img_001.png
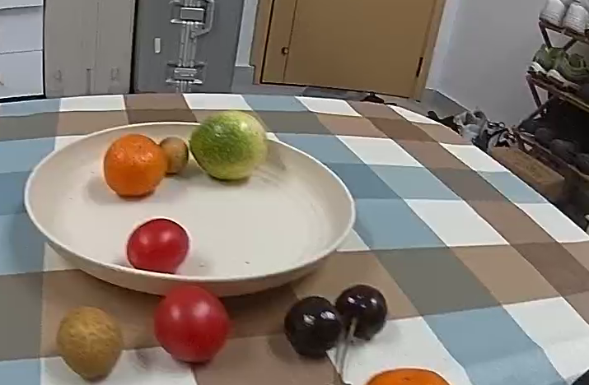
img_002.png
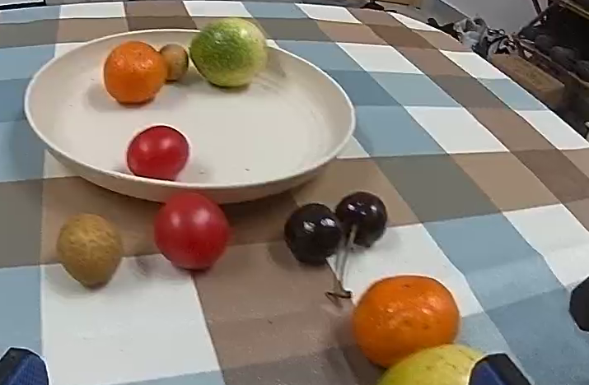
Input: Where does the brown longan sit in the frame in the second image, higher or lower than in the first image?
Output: higher
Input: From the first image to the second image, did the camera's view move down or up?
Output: down
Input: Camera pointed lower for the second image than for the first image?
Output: yes
